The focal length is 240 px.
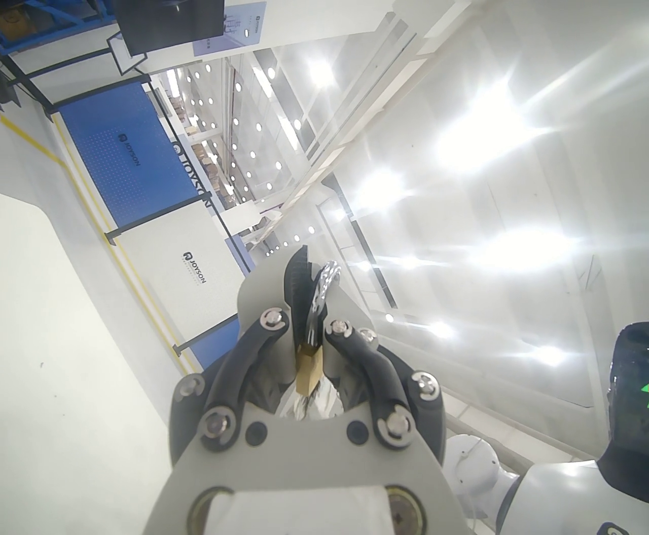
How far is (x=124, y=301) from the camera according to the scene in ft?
7.356

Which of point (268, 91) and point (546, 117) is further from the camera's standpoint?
point (268, 91)

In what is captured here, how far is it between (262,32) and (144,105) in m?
1.674

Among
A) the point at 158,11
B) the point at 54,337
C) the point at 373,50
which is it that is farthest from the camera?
the point at 373,50

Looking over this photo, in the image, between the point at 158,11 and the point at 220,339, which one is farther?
the point at 220,339

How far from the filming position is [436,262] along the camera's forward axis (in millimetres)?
6497

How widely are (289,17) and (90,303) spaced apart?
391.6 centimetres

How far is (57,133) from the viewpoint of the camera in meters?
2.304

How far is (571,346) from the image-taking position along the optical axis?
491.5 centimetres

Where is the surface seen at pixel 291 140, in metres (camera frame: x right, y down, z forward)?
(-0.762, -3.996, 7.567)

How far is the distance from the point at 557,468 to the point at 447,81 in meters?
6.377

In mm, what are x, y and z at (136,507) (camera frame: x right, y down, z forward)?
(-261, 349, 315)

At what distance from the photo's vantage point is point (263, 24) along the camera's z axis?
268.6 centimetres

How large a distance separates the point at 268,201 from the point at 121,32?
8.064 metres

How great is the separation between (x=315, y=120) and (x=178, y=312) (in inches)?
252.83

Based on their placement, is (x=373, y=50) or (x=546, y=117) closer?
(x=546, y=117)

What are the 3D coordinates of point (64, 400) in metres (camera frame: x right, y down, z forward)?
(-0.338, 0.179, 0.296)

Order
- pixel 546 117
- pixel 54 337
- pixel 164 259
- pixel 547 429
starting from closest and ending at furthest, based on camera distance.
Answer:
pixel 54 337 < pixel 164 259 < pixel 546 117 < pixel 547 429

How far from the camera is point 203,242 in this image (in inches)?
110.09

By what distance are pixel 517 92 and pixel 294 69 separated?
5.168 metres

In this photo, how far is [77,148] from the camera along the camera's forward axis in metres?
2.397

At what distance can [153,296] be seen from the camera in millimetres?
2674

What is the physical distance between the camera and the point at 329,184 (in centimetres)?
810.1
